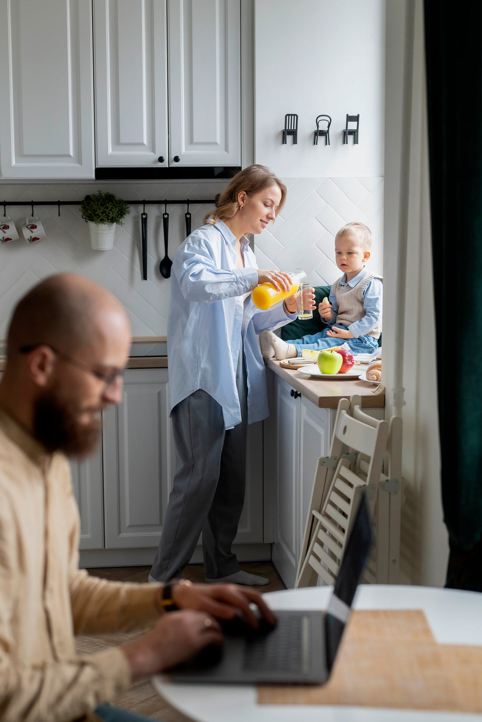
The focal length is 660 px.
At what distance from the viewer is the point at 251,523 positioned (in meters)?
2.92

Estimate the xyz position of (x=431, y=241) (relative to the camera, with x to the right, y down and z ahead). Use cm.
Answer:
(41, -26, 144)

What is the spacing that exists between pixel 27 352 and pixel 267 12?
2617mm

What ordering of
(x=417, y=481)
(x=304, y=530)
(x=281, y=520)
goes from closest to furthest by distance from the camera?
(x=417, y=481) → (x=304, y=530) → (x=281, y=520)

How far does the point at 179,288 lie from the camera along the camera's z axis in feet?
7.97

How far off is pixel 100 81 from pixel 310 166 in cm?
101

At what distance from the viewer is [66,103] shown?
2.95 meters

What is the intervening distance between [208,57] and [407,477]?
2.10 metres

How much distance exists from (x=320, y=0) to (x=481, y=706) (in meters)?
2.95

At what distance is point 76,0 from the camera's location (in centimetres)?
290

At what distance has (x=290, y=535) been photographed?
2.59 meters

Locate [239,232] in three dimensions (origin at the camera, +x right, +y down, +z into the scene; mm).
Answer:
(-4, -495, 2564)

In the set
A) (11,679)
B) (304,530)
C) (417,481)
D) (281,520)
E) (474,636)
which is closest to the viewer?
(11,679)

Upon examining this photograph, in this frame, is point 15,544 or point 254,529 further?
point 254,529

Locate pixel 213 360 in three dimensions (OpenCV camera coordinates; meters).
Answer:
(-0.10, 0.00, 2.41)

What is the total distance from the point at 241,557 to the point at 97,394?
7.61 ft

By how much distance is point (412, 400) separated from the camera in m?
1.76

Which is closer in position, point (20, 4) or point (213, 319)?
point (213, 319)

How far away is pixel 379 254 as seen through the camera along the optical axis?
3.12 meters

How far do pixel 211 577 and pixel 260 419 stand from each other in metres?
0.67

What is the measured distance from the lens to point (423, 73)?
163 centimetres

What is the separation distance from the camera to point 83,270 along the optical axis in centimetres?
333
